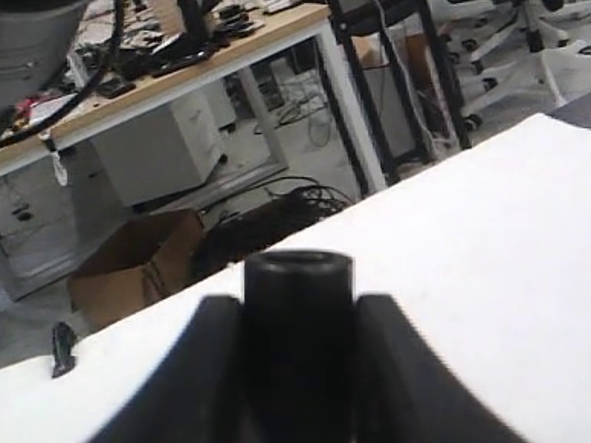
[request] Need to know if the point at [258, 368] is further from the camera than the point at [429, 112]. Answer yes or no.
[reply] No
[request] Can you tell how far the point at [240, 17] is from the camera in cm?
[reply] 192 centimetres
[request] The point at [148, 40] or the point at [206, 323], farther from camera?
[reply] The point at [148, 40]
